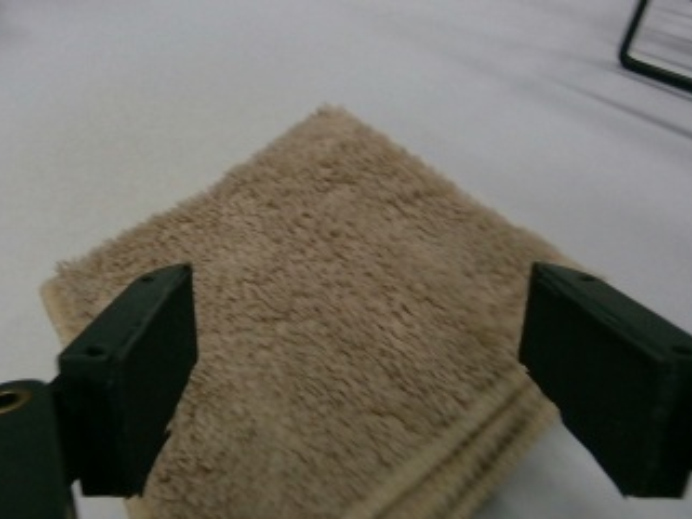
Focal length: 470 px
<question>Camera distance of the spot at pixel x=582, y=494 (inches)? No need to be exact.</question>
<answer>Approximately 5 in.</answer>
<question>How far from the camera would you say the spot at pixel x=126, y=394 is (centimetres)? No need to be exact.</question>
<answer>About 6 cm.</answer>
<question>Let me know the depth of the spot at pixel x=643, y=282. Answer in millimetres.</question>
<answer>The depth is 152 mm.</answer>
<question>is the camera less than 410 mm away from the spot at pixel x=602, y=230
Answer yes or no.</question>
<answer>Yes.</answer>
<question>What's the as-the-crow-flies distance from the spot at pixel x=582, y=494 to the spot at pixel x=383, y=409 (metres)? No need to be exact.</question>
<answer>Roughly 0.05 m in a straight line.</answer>
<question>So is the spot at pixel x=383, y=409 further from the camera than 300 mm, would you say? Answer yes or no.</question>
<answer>No.</answer>
